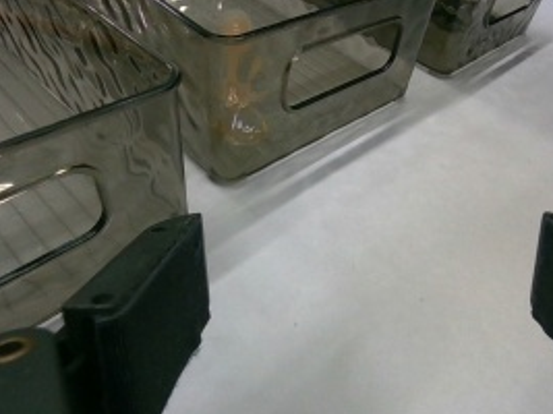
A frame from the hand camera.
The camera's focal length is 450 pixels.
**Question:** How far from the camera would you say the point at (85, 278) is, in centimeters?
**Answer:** Approx. 17.0 cm.

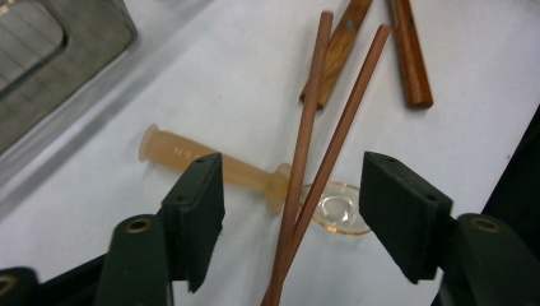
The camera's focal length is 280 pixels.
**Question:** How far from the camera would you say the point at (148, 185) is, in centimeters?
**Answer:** Approx. 14.9 cm.

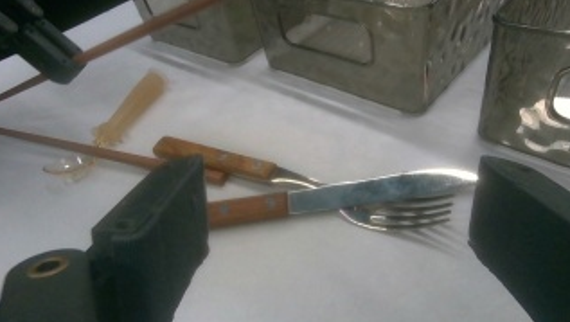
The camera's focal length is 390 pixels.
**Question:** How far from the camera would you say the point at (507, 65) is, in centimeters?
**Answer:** Approx. 18.8 cm.

